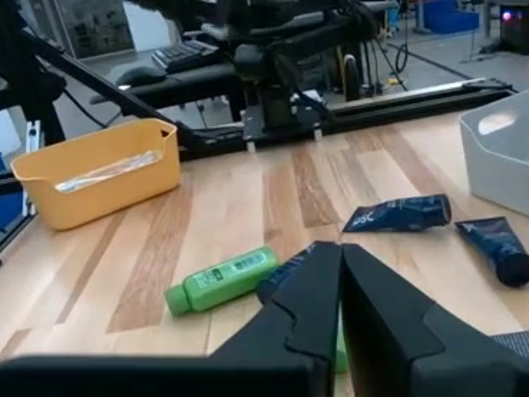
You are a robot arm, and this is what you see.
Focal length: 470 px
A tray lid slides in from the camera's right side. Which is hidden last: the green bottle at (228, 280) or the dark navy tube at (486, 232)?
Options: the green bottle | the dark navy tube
the green bottle
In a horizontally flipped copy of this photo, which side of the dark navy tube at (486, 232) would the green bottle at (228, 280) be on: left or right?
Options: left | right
right
